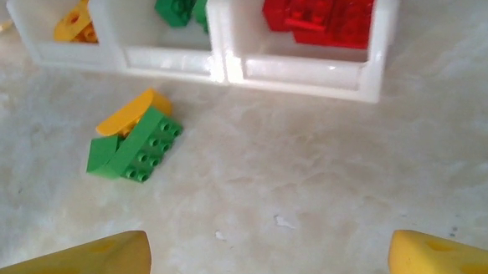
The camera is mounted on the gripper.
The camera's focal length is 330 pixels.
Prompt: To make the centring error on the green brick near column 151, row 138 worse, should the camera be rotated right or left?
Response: right

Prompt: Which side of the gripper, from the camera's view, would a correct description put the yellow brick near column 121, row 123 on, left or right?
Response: left

